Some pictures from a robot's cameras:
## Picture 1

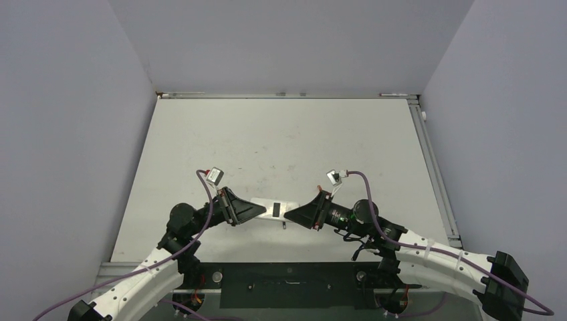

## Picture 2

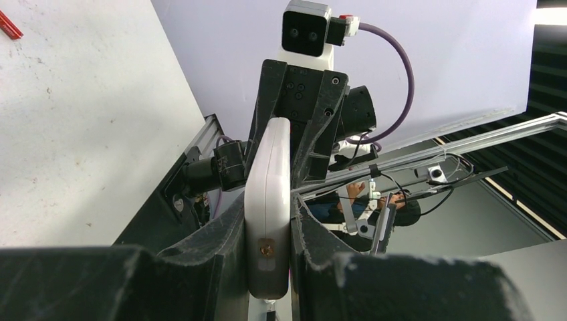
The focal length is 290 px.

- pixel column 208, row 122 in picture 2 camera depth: 76 centimetres
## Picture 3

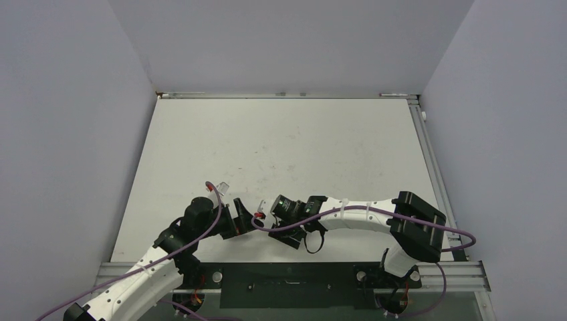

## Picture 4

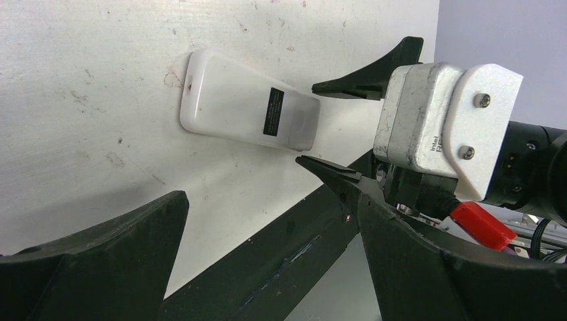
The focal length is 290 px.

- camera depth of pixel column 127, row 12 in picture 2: 52 centimetres
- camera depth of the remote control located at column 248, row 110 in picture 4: 21 centimetres
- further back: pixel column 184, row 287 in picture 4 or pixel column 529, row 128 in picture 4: pixel column 184, row 287 in picture 4
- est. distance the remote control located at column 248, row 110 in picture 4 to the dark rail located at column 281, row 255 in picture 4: 17 centimetres
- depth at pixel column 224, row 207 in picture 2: 71 centimetres
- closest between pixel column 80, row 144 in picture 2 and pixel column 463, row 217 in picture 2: pixel column 80, row 144 in picture 2
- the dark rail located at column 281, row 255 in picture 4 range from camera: 31 centimetres
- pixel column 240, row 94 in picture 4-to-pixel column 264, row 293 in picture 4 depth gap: 9 centimetres
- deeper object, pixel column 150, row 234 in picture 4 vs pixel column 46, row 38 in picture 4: pixel column 46, row 38 in picture 4
